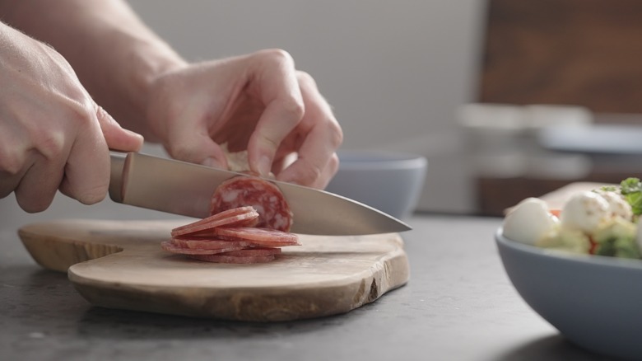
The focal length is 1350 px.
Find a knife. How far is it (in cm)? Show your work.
Pixel: (203, 183)
Opposite edges: (112, 173), (411, 227)
Size in the image = sqrt((411 - 112)^2 + (227 - 173)^2) = 304 px
True size: about 22.2 cm
Depth = focal length * true size / size in the image = 1350 * 22.2 / 304 = 98.6 cm
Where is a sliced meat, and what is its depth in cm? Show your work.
Pixel: (220, 221)
Opposite edges: (171, 232), (258, 213)
Size in the image = sqrt((258 - 171)^2 + (232 - 213)^2) = 89 px
True size: about 6.0 cm
Depth = focal length * true size / size in the image = 1350 * 6.0 / 89 = 91.0 cm
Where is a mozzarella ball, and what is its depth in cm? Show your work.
Pixel: (528, 221)
Opposite edges: (504, 232), (550, 213)
Size in the image = sqrt((550 - 504)^2 + (232 - 213)^2) = 50 px
True size: about 2.9 cm
Depth = focal length * true size / size in the image = 1350 * 2.9 / 50 = 78.3 cm
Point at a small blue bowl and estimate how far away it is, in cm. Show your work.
Pixel: (381, 180)
Opposite edges: (337, 173), (423, 185)
Size in the image = sqrt((423 - 337)^2 + (185 - 173)^2) = 87 px
True size: about 7.4 cm
Depth = focal length * true size / size in the image = 1350 * 7.4 / 87 = 114.8 cm
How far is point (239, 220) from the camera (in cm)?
91.0
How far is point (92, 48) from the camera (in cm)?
128.9
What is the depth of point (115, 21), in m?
1.311
